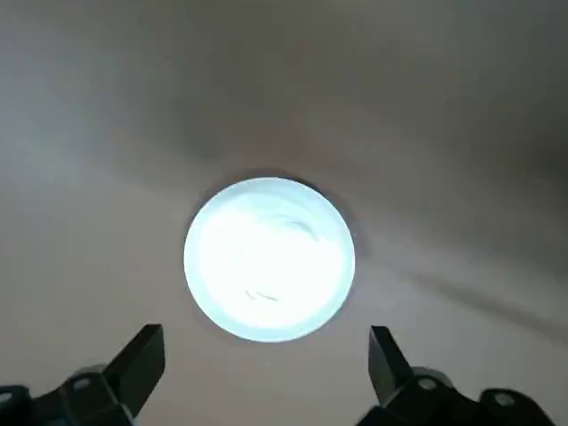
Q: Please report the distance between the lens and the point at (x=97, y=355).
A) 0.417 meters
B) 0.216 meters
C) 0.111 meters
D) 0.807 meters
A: A) 0.417 meters
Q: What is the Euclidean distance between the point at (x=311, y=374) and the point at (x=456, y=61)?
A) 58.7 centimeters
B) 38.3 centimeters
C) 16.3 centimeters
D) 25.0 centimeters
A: B) 38.3 centimeters
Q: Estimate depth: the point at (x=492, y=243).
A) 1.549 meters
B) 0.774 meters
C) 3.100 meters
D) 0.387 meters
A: D) 0.387 meters
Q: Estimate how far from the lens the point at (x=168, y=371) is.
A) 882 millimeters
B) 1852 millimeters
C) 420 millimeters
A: C) 420 millimeters
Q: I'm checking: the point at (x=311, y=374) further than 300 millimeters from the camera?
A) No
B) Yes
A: B) Yes
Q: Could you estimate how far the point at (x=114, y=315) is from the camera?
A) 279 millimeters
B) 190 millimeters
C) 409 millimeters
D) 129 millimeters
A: C) 409 millimeters
